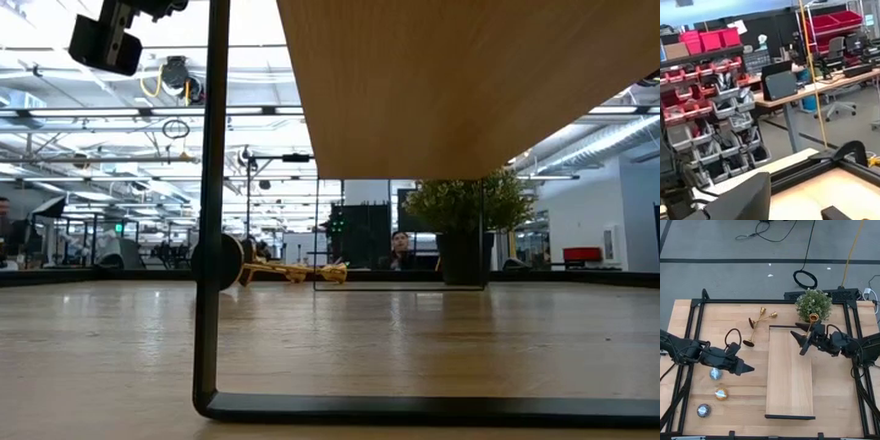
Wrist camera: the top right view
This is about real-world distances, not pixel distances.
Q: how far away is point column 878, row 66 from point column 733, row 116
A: Roughly 142 cm.
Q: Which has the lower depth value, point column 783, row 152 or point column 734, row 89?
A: Point column 734, row 89.
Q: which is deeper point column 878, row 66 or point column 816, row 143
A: Point column 816, row 143.
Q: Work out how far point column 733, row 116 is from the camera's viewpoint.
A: Roughly 226 cm.
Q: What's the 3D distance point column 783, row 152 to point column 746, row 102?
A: Roughly 120 cm.
